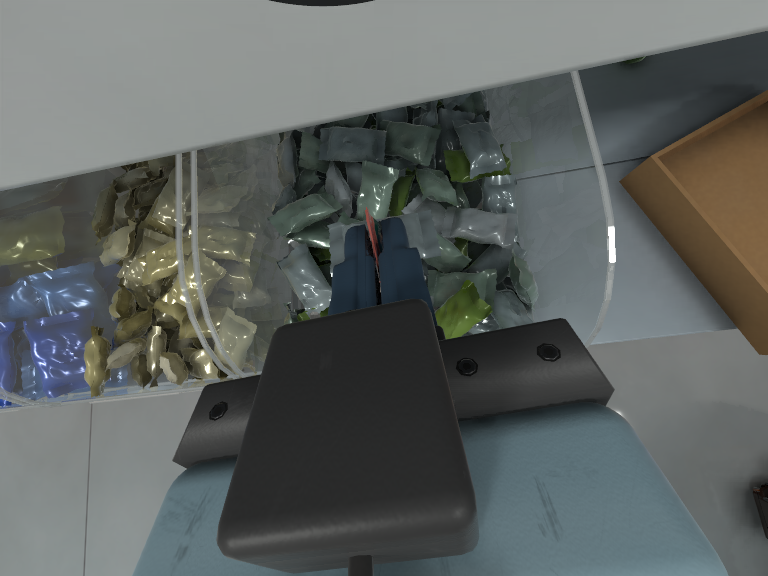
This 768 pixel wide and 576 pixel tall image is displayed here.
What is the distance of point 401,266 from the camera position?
0.12m

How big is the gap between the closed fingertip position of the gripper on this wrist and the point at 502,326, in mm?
138

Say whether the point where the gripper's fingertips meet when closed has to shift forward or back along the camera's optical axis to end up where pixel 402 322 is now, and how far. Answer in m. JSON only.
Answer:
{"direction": "back", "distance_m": 0.104}

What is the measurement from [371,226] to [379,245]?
0.01 meters

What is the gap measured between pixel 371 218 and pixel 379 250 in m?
0.01

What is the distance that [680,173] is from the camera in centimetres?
30.2

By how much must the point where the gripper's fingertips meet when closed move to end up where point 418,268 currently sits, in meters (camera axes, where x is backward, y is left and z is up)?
(0.044, -0.015, -0.015)

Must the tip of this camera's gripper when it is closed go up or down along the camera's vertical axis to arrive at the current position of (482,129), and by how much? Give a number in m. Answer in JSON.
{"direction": "up", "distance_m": 0.118}

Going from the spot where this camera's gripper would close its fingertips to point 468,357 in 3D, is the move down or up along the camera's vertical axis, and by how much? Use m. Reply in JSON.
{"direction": "down", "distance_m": 0.038}

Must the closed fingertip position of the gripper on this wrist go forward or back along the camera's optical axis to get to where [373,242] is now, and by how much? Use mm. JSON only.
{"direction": "back", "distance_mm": 28}

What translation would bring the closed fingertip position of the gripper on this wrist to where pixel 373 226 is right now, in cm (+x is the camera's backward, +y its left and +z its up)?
(1.8, 0.2, 0.6)

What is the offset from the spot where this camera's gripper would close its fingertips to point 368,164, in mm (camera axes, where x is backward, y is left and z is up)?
(-110, 11, 87)

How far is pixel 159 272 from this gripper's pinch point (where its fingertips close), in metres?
0.25

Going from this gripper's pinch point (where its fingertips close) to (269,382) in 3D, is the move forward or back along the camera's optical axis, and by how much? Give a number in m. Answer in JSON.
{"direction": "back", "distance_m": 0.107}

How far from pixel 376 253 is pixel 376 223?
0.070ft

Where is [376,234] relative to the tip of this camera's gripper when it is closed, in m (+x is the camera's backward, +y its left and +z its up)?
(0.016, 0.001, 0.002)

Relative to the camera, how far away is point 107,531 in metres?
0.70

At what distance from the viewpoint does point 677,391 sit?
1.937ft

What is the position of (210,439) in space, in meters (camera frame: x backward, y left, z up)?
(-0.069, 0.040, -0.035)

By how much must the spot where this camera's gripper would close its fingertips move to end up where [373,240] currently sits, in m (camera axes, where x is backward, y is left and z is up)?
(0.028, 0.002, -0.002)
